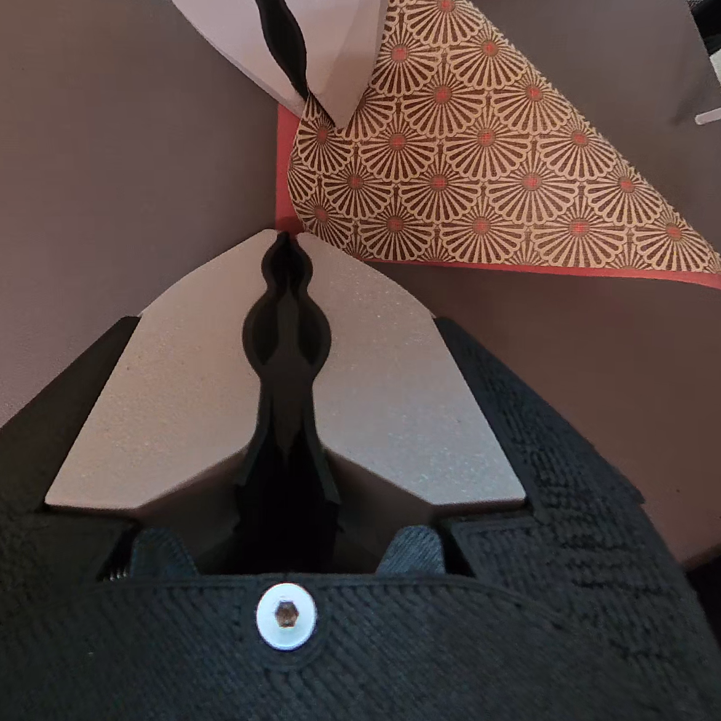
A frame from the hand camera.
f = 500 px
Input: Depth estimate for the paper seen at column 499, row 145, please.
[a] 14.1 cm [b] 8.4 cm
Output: [a]
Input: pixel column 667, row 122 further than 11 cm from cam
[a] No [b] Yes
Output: [b]
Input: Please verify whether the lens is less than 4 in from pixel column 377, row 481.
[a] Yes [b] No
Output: [a]
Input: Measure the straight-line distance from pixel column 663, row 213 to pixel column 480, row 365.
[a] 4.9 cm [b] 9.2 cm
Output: [b]
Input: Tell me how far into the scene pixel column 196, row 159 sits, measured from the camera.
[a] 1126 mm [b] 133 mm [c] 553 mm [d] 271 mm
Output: [b]
